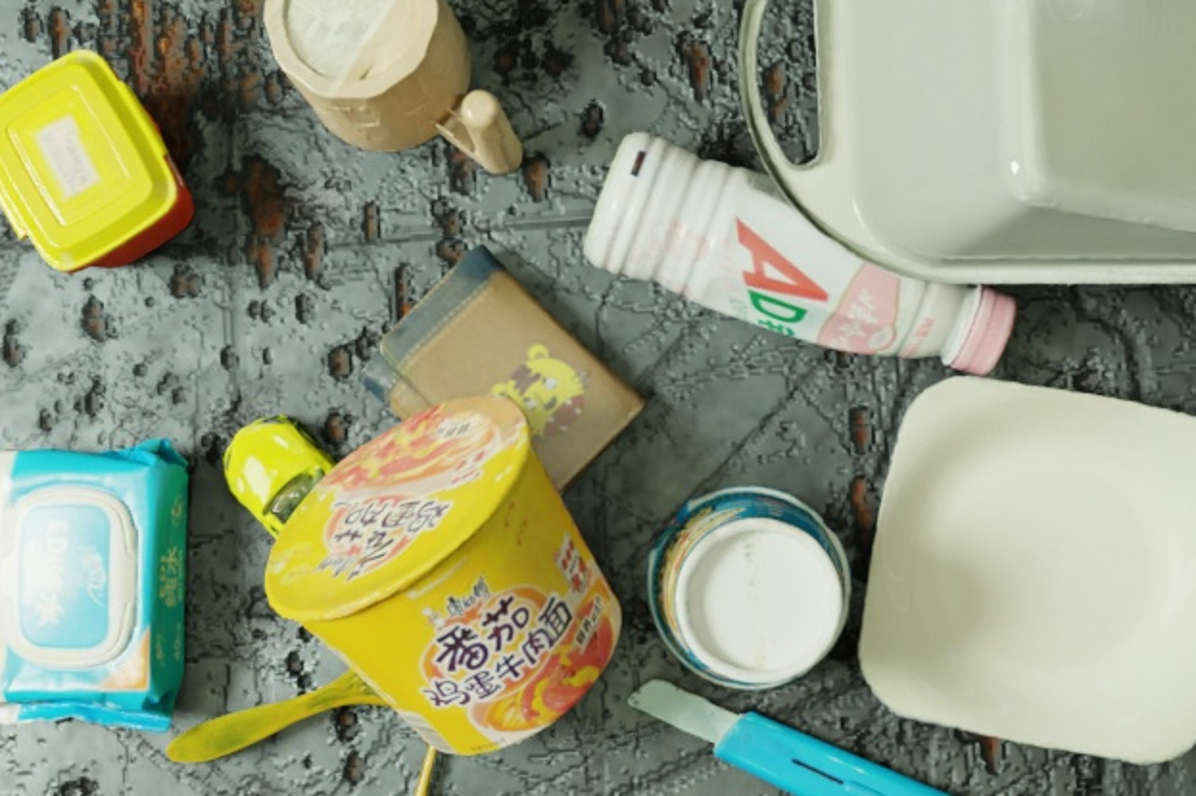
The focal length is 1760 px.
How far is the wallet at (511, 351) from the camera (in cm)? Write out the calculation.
Opposite edges: (413, 306), (582, 471)
True size across the view ≈ 11.4 cm
Apparent size = sqrt((582 - 413)^2 + (471 - 306)^2) = 236 px
Distance from the camera = focal length * true size / apparent size = 1760 * 11.4 / 236 = 85.0 cm
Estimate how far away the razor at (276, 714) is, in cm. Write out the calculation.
Opposite edges: (166, 753), (369, 687)
True size across the view ≈ 10.4 cm
Apparent size = sqrt((369 - 166)^2 + (753 - 687)^2) = 213 px
Distance from the camera = focal length * true size / apparent size = 1760 * 10.4 / 213 = 85.9 cm
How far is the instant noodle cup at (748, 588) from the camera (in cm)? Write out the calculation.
Opposite edges: (647, 588), (851, 588)
True size across the view ≈ 9.2 cm
Apparent size = 851 - 647 = 204 px
Distance from the camera = focal length * true size / apparent size = 1760 * 9.2 / 204 = 79.4 cm
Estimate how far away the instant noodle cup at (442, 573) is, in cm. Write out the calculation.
Opposite edges: (364, 445), (513, 744)
True size across the view ≈ 14.9 cm
Apparent size = sqrt((513 - 364)^2 + (744 - 445)^2) = 334 px
Distance from the camera = focal length * true size / apparent size = 1760 * 14.9 / 334 = 78.5 cm
